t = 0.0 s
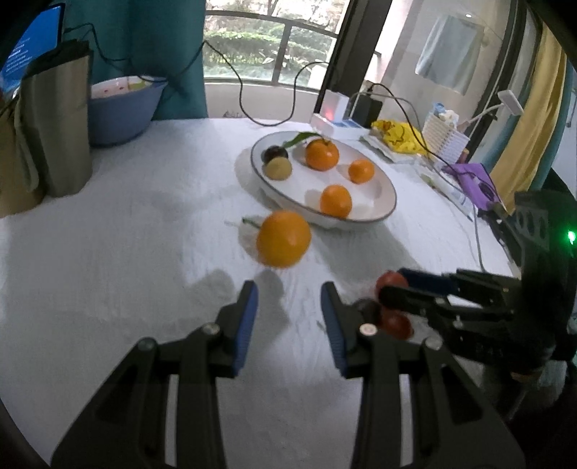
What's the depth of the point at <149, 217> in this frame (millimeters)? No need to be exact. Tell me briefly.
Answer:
170 mm, roughly.
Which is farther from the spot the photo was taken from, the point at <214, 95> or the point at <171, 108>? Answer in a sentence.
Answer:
The point at <214, 95> is further.
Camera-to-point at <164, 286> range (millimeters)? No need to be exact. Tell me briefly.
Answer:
About 136 mm.
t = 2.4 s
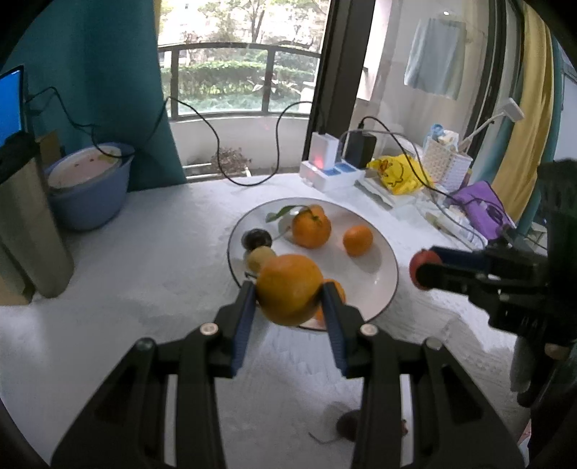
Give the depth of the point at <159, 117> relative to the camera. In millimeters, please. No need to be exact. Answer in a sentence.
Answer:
Its depth is about 224 mm.
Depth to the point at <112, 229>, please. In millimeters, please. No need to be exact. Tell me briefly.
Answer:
Roughly 226 mm from the viewpoint.
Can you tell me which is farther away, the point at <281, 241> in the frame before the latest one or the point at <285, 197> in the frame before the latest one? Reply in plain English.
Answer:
Looks like the point at <285, 197> in the frame before the latest one.
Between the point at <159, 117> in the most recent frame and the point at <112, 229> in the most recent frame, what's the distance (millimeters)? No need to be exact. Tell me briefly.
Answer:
Around 161 mm, point to point.
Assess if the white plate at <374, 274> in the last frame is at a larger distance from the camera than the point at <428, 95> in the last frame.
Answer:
No.
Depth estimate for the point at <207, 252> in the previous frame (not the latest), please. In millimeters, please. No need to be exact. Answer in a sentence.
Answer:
I'd estimate 165 mm.
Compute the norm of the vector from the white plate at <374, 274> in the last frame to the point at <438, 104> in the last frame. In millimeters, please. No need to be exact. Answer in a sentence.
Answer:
I get 1664 mm.
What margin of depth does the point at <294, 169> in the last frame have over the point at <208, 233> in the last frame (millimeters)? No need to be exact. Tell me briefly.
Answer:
Roughly 1800 mm.
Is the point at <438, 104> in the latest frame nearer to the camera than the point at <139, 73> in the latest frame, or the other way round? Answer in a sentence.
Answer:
The nearer one is the point at <139, 73> in the latest frame.
